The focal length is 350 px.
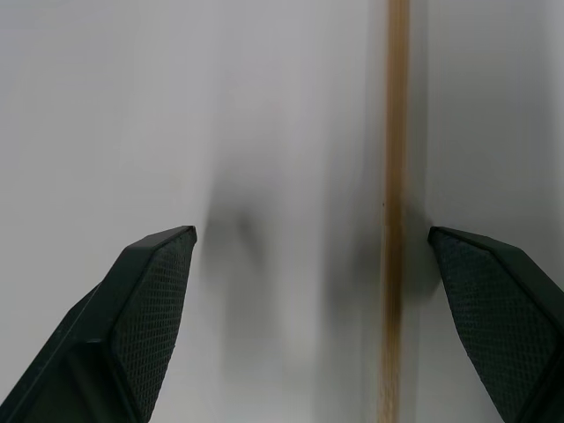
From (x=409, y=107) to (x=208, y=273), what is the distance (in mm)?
79

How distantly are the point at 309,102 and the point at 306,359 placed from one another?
0.078 metres

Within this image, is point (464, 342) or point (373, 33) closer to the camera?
point (464, 342)

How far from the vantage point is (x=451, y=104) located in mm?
101

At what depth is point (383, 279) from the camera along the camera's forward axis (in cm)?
9.9

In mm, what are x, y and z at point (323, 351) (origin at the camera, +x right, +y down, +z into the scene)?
(12, 40, 101)

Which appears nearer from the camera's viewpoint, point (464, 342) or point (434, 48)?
point (464, 342)

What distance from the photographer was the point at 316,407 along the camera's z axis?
98mm

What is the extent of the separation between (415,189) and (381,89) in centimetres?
3.2

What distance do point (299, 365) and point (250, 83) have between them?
0.090 meters

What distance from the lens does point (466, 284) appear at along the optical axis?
8.1 cm

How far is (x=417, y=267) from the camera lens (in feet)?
0.321

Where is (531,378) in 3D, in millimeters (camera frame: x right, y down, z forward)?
(44, 29, 61)

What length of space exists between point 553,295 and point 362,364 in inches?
2.07

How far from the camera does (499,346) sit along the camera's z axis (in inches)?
2.72

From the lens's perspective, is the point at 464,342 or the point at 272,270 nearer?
the point at 464,342

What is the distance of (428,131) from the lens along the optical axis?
0.331 ft

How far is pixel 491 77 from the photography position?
0.101m

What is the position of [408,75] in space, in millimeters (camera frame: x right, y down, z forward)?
(38, -41, 104)

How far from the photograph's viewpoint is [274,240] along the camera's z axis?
0.106m

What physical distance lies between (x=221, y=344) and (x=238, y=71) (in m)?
0.087
